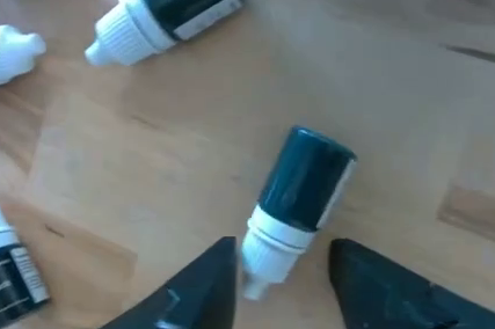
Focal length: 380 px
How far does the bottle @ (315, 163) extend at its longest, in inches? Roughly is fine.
around 2 in
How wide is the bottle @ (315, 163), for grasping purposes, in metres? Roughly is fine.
Close to 0.02 m.
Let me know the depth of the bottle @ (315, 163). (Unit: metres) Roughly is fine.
0.09 m, roughly.
